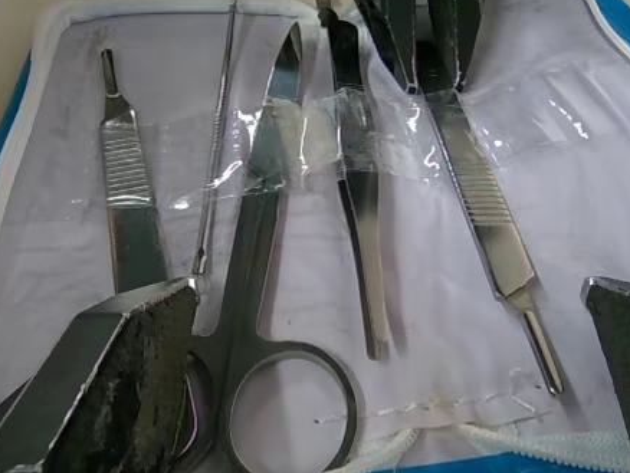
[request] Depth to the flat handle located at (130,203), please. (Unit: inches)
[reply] 4.7 inches from the camera.
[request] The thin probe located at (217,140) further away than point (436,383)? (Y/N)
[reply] Y
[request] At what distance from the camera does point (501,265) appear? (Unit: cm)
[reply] 10.7 centimetres from the camera.
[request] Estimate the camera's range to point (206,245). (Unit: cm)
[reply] 11.2 centimetres from the camera.
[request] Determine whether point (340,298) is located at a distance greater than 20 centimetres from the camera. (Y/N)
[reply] N
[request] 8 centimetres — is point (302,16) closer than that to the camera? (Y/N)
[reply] N
